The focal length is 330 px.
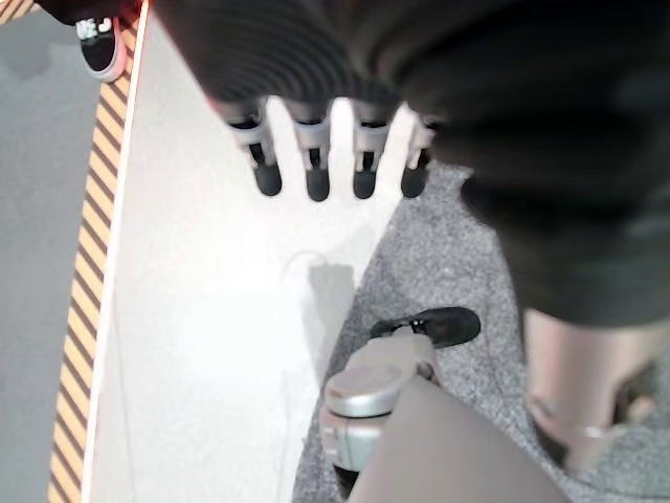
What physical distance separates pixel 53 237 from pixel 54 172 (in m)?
0.161

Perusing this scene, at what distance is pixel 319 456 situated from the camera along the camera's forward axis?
0.613 meters

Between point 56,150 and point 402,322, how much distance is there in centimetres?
91.3

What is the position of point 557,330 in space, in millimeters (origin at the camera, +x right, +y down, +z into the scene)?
(47, 14, 73)

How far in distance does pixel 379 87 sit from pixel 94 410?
88.9 cm

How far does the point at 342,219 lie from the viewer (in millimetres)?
667

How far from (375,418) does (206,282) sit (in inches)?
22.24

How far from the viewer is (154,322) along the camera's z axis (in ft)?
2.312

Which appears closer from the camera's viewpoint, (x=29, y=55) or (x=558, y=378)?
(x=558, y=378)

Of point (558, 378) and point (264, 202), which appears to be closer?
point (558, 378)

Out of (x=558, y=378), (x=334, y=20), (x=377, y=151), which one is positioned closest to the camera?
(x=334, y=20)

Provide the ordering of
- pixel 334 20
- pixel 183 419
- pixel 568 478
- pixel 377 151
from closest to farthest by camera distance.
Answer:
1. pixel 334 20
2. pixel 377 151
3. pixel 568 478
4. pixel 183 419

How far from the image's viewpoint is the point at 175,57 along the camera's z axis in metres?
0.781

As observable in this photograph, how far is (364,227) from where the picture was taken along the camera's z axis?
65.8 cm

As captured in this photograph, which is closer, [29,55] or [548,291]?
[548,291]

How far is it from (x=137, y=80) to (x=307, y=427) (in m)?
0.885

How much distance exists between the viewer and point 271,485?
2.044 feet

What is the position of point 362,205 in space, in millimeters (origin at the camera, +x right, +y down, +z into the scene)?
(38, -130, 665)

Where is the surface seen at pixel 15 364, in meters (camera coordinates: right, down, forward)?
(-0.745, 0.214, 0.732)

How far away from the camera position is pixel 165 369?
686mm

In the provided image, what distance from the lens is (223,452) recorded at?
0.645 m

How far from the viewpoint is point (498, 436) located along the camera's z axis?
0.450 ft

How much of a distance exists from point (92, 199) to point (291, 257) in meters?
0.502
